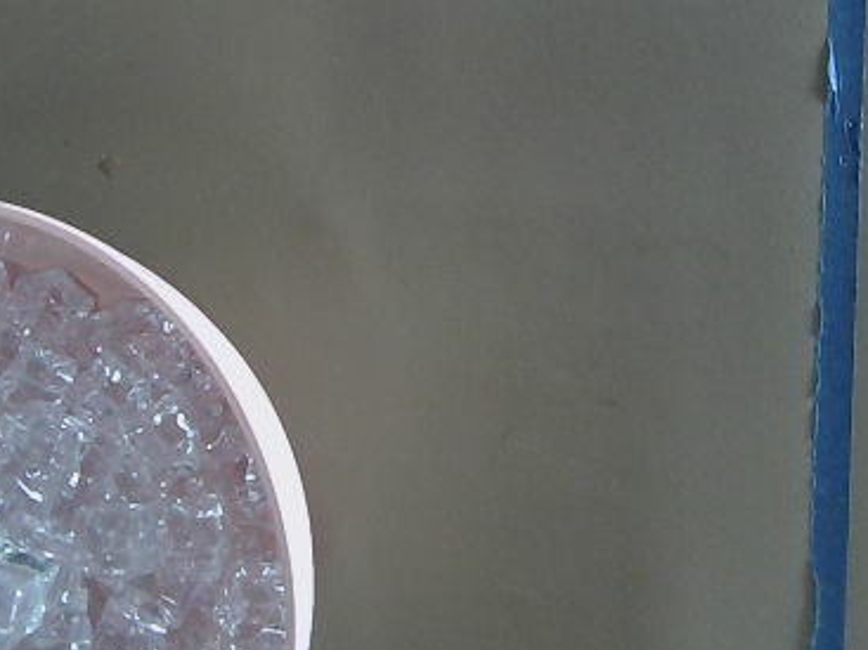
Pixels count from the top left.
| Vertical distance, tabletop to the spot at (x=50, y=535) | 5.3 cm |
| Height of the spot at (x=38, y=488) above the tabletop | 5.2 cm |
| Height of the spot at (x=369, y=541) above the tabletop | 0.0 cm |
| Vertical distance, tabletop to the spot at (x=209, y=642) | 4.5 cm |
